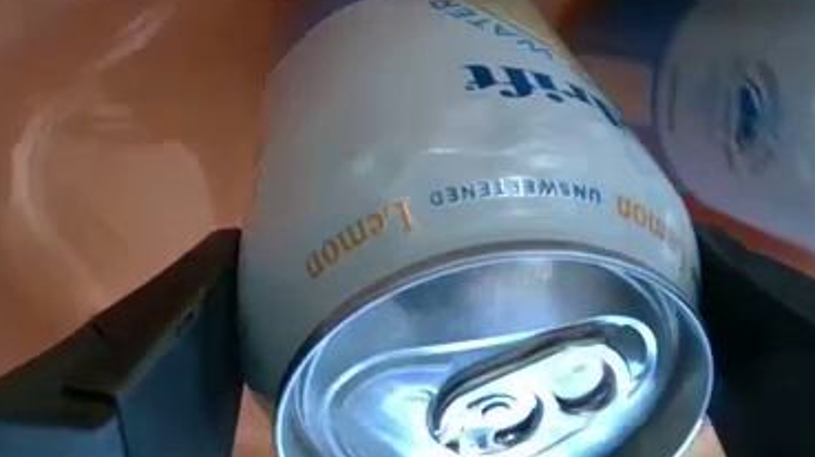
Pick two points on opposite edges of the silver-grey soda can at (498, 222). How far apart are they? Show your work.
True span ≈ 5.8 cm
Edge pixels: (239, 259), (678, 197)
Apparent span = √((678 − 239)² + (259 − 197)²) = 443 px
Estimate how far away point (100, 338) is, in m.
0.070
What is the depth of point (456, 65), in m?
0.098
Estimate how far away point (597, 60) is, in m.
0.204
